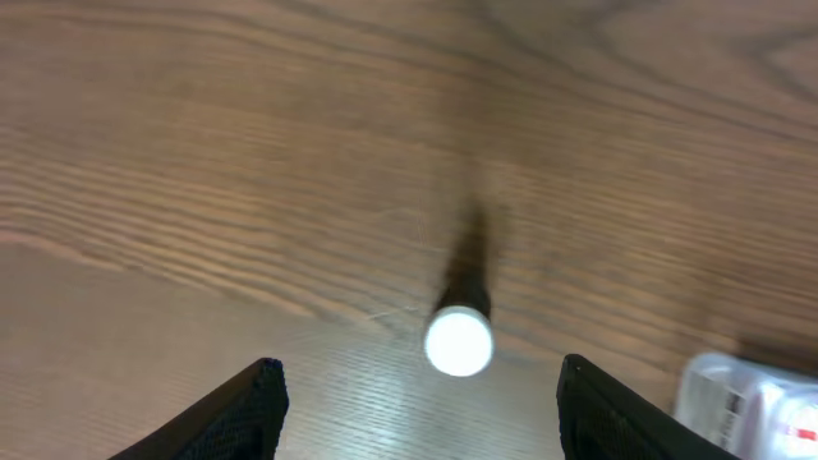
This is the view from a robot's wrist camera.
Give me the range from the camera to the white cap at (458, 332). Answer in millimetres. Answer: Roughly 190 millimetres from the viewpoint.
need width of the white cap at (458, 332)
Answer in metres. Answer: roughly 0.030 metres
